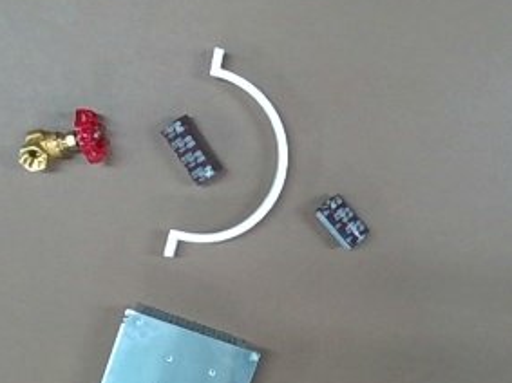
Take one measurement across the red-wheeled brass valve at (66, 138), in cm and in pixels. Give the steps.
Physical size ~ 7.5 cm
Edges: (23, 145), (106, 133)
Apparent size = sqrt((106 - 23)**2 + (145 - 133)**2) = 84 px
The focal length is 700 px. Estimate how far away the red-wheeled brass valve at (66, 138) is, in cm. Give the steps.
Depth = focal length * physical size / apparent size = 700 * 7.5 / 84 = 62.5 cm
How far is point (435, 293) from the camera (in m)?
0.69
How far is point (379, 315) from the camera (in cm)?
68.7
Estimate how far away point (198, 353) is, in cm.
64.8
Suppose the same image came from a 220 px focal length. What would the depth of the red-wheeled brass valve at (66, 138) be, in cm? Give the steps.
Depth = focal length * physical size / apparent size = 220 * 7.5 / 84 = 19.6 cm
